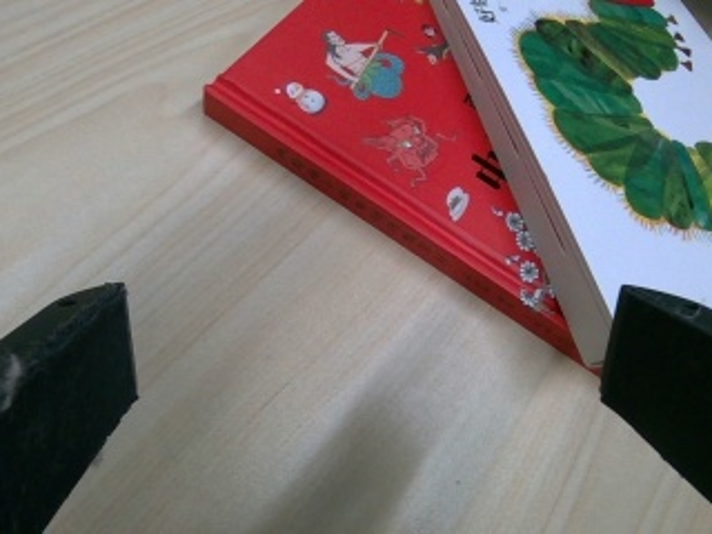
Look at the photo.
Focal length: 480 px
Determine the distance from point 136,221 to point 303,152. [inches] About 2.1 in apart.
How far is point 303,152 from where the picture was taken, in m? I'd estimate 0.147 m.
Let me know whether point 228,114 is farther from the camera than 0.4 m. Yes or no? No.
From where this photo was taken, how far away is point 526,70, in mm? 172 mm from the camera.
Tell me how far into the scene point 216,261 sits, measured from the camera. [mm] Approximately 135 mm.
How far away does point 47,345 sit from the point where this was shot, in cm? I'd say 6.0 cm.
